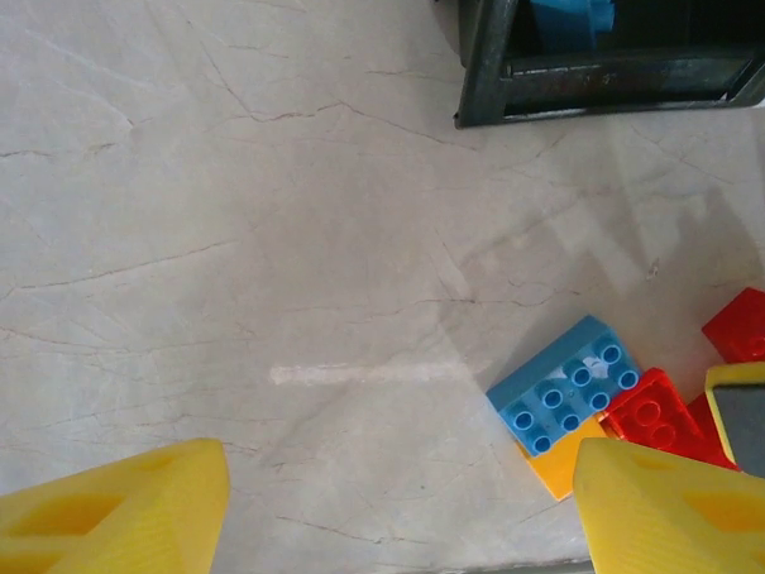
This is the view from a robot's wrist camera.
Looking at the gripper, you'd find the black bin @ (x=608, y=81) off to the right in this shot.
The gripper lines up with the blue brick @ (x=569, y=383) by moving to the right.
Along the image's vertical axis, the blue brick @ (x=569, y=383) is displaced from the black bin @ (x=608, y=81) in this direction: down.
